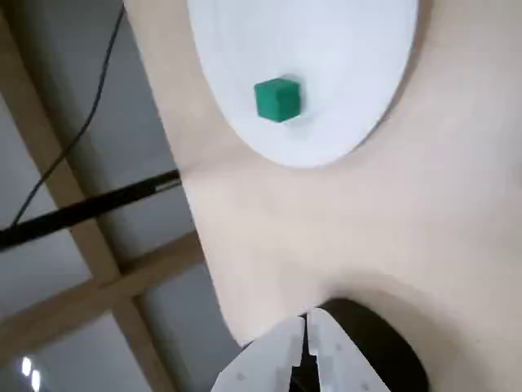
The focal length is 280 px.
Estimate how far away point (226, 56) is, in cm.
18.9
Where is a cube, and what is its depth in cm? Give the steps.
Location: (277, 100)
Opposite edges: (277, 78), (279, 122)
Apparent span = √((279 − 277)² + (122 − 78)²) = 44 px
Real span ≈ 2.5 cm
Depth = focal length × real span / apparent span = 280 × 2.5 / 44 = 15.9 cm
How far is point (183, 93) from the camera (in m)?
0.252
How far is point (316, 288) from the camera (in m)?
0.225
